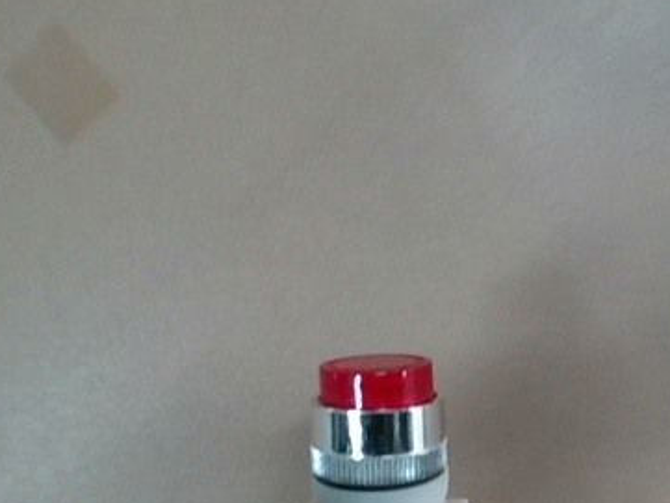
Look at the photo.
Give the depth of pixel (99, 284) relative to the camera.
232 mm
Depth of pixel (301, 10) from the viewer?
220 mm
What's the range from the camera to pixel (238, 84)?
223 mm
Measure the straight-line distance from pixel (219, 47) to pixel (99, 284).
81 mm
